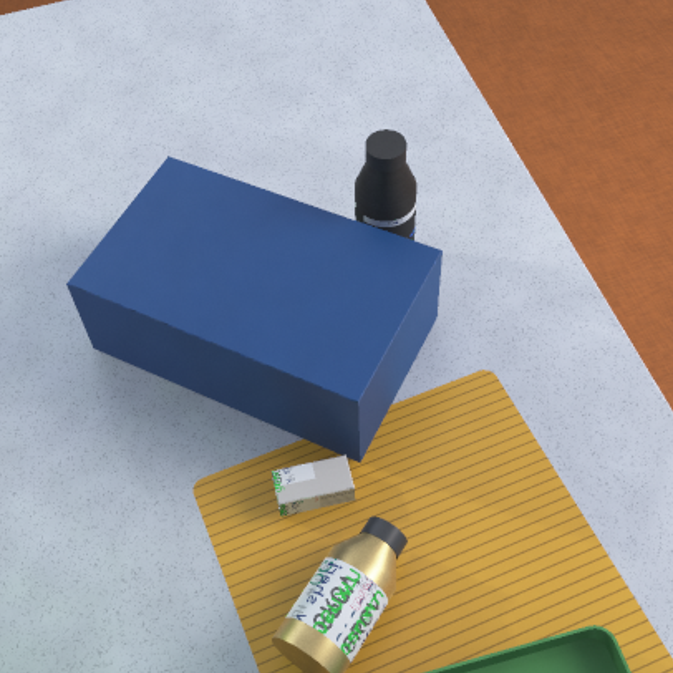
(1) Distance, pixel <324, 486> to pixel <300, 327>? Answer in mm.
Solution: About 112 mm.
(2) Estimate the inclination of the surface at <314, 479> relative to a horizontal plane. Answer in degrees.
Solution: About 0°.
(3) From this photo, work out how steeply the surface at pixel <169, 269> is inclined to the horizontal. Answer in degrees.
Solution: About 0°.
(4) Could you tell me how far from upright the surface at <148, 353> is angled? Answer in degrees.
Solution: About 0°.
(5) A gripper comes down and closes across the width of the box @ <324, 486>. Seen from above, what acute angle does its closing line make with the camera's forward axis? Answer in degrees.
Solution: About 13°.
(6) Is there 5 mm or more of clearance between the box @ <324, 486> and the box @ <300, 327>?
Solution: Yep.
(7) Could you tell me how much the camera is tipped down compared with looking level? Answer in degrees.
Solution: About 56°.
